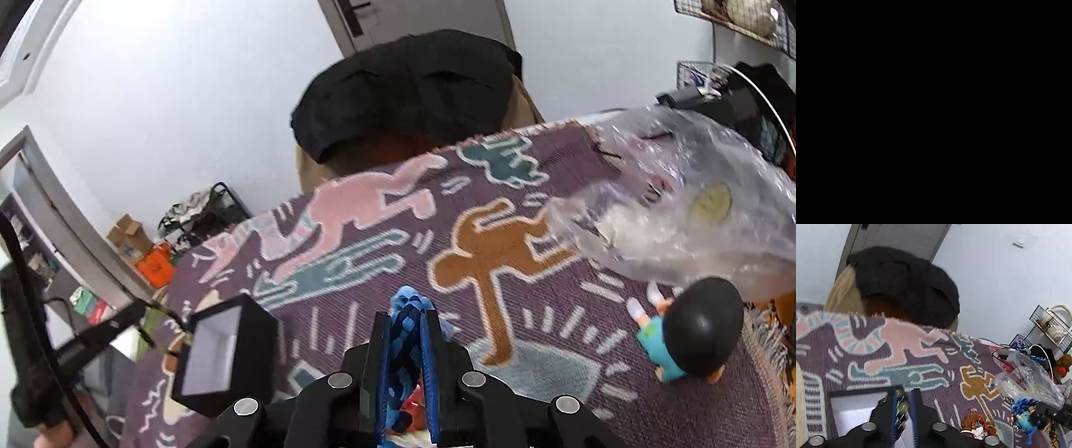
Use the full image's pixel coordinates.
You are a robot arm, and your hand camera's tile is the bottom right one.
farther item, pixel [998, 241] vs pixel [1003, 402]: Pixel [998, 241]
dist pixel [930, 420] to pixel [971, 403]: 0.314 m
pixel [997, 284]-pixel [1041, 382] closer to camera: Pixel [1041, 382]
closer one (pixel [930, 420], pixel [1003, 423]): Pixel [930, 420]
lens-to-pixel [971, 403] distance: 0.363 m
